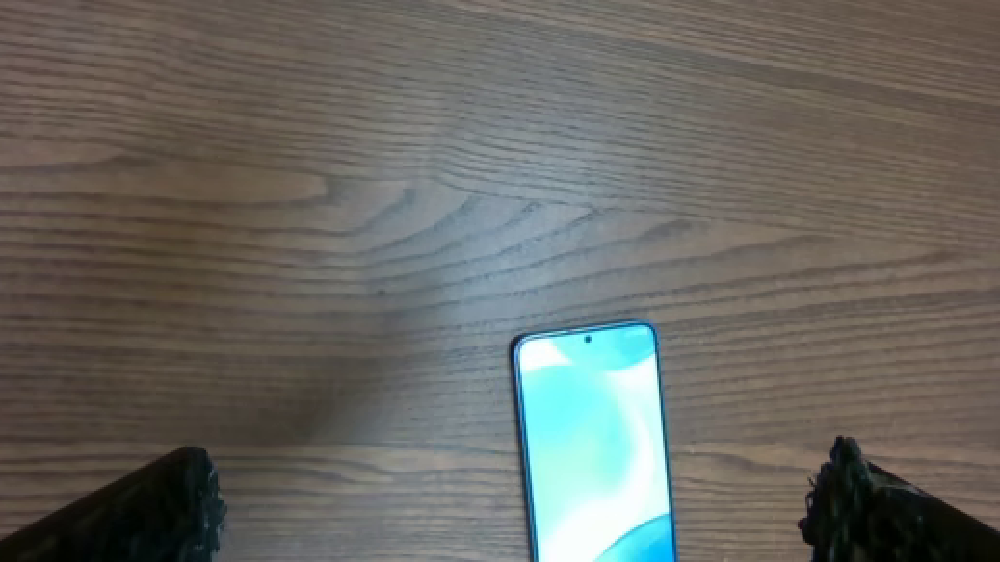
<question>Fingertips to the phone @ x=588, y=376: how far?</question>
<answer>0.217 m</answer>
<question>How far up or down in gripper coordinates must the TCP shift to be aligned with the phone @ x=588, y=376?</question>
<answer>down: 0.114 m</answer>
